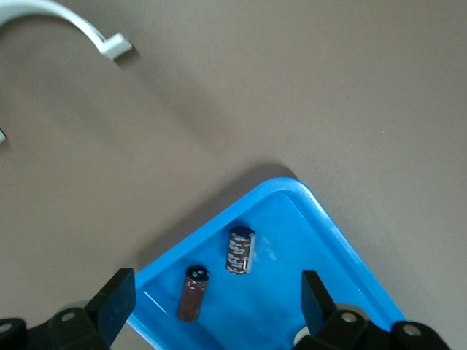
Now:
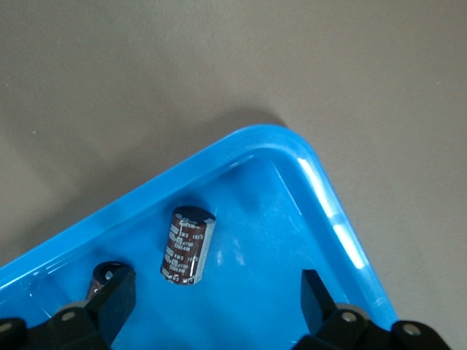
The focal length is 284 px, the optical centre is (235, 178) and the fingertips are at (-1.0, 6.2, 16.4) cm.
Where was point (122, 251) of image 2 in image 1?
[198, 258]
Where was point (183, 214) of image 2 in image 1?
[236, 232]
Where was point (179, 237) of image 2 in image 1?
[236, 246]
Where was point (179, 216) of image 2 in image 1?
[234, 234]
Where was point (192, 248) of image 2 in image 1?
[244, 252]
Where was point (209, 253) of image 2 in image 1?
[253, 253]
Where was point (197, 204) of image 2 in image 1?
[243, 224]
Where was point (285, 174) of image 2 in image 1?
[295, 202]
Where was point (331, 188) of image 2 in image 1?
[324, 209]
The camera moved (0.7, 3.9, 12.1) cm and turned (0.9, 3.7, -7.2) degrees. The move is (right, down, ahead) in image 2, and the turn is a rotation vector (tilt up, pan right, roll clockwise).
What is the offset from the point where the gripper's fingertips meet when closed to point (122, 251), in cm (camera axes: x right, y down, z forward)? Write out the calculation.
Same point in image 1: (198, 258)
Lens distortion: small
With the camera's turn undone = (198, 258) rotated by (-0.9, -3.7, 7.2) degrees = (169, 257)
Disparity in x = 169 - 122 = 47 px
Pixels from centre = 169 - 235 = -66 px
Depth = (focal length * move right - pixels from centre * move ahead) / disparity = (284 * 0.7 - (-66) * 12.1) / 47 = (198.8 - (-798.6)) / 47 = 997.4 / 47 = 21.2 cm
Right of the camera ~ -8.6 cm
Down from the camera ~ 5.5 cm
Offset = (right, down, depth) - fingertips = (-8.6, 5.5, 21.2) - (-1.0, 6.2, 16.4) = (-7.6, -0.7, 4.8) cm
Would the fingertips close on that exact spot? no
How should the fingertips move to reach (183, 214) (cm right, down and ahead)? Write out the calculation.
Same point in image 1: (236, 232)
Lens distortion: small
With the camera's turn undone = (236, 232) rotated by (-0.9, -3.7, 7.2) degrees = (211, 235)
Disparity in x = 211 - 183 = 28 px
Pixels from centre = 211 - 235 = -24 px
Depth = (focal length * move right - pixels from centre * move ahead) / disparity = (284 * 0.7 - (-24) * 12.1) / 28 = (198.8 - (-290.4)) / 28 = 489.2 / 28 = 17.5 cm
Right of the camera = (x - centre x) * depth / focal length = (183 - 235) * 17.5 / 284 = -3.2 cm
Down from the camera = (y - centre y) * depth / focal length = (214 - 178) * 17.5 / 284 = 2.2 cm
Offset = (right, down, depth) - fingertips = (-3.2, 2.2, 17.5) - (-1.0, 6.2, 16.4) = (-2.2, -4.0, 1.1) cm
Would the fingertips close on that exact spot? no
